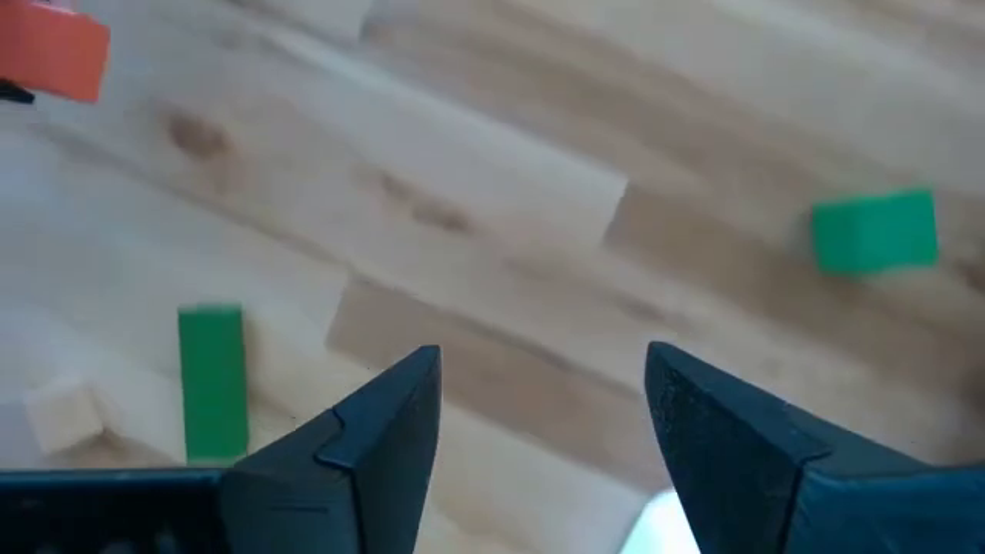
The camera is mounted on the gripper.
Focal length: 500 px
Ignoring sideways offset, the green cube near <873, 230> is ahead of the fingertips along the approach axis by 10cm.
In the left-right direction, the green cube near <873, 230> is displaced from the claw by 14cm to the right.
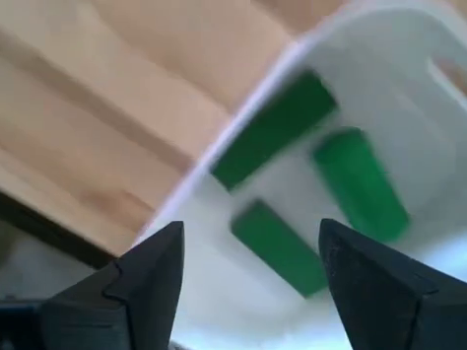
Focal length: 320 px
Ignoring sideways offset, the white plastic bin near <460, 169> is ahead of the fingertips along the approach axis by 7cm.
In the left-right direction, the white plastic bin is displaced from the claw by 12cm to the right.
